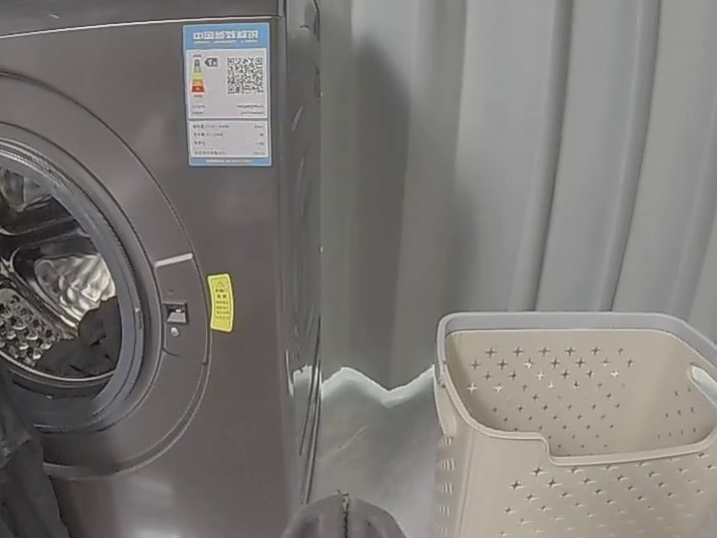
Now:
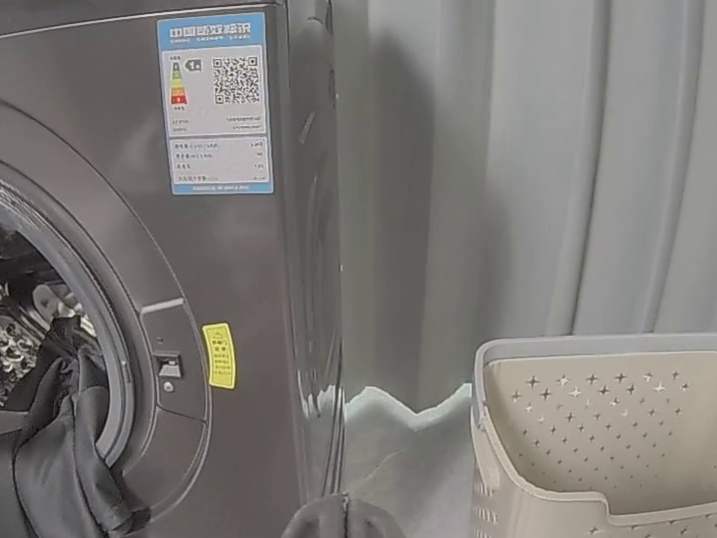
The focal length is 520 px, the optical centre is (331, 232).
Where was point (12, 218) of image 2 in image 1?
[45, 185]
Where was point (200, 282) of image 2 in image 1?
[207, 239]
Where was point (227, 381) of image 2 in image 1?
[226, 325]
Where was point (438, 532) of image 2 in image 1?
[407, 494]
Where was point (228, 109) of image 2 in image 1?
[238, 98]
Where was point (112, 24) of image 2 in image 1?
[145, 26]
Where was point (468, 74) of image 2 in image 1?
[440, 78]
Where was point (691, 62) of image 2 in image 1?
[646, 72]
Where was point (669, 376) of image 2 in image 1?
[614, 351]
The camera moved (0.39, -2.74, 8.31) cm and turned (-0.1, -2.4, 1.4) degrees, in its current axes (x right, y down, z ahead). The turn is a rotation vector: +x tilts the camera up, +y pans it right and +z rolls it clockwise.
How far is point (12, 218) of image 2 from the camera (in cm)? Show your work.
Match in image 1: (45, 185)
Lens distortion: too large to triangulate
Depth by eye: about 35.5 cm
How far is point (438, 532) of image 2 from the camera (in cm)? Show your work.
Match in image 1: (407, 494)
Lens distortion: too large to triangulate
Depth by eye: about 74.7 cm
